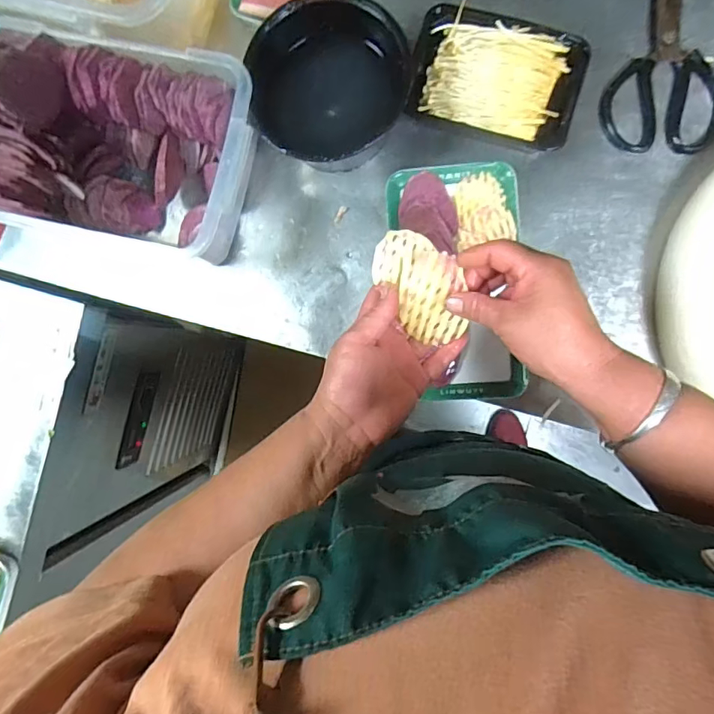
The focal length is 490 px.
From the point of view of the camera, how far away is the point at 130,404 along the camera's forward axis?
2.515ft

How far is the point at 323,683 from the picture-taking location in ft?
0.57

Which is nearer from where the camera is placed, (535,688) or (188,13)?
(535,688)

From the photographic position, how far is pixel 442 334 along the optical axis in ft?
1.38

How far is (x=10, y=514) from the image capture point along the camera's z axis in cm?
59.8

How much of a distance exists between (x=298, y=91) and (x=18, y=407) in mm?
494

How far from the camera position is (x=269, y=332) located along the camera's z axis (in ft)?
2.81

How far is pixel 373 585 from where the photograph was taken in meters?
0.20

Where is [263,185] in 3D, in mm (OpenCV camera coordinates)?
(-111, -204, 582)

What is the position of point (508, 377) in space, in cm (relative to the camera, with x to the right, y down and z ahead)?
(16.2, 2.2, 53.0)

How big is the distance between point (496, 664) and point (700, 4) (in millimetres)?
674

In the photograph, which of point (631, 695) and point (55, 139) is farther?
point (55, 139)

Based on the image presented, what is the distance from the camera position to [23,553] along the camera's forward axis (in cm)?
59.8

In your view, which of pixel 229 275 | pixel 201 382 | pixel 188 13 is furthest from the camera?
pixel 201 382

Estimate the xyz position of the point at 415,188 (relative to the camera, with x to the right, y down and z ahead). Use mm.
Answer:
(64, -184, 538)

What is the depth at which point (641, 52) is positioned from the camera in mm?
531

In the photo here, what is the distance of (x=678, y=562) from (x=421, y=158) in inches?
19.40

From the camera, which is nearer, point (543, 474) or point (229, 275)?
point (543, 474)

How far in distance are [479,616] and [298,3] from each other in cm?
55.6

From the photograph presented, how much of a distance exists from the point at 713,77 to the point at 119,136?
0.65m

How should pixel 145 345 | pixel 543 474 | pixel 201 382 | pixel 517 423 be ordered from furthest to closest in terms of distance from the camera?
pixel 517 423, pixel 201 382, pixel 145 345, pixel 543 474

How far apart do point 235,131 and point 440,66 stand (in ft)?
0.78

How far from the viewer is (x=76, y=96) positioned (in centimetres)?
49.4
